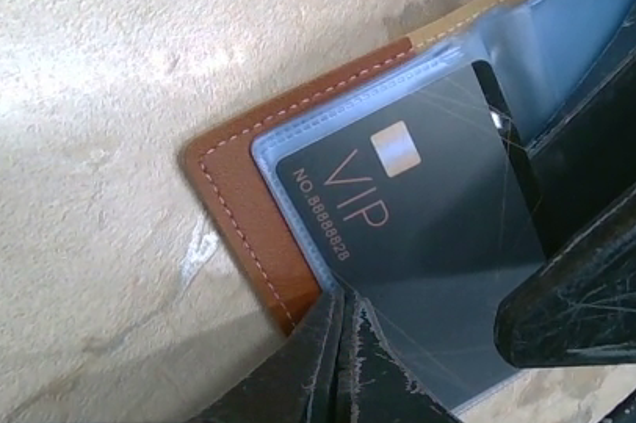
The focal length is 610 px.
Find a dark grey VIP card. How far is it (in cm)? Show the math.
Location: (409, 198)
Edges: (356, 289), (526, 202)
Size in pixels = √((526 - 356)² + (289 - 202)²) = 191 px
True size ≈ 4.7 cm
Distance = focal length × true size / size in pixels = 610 × 4.7 / 191 = 15.0 cm
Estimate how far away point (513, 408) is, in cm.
19.9
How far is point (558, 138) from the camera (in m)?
0.14
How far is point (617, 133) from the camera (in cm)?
14.4
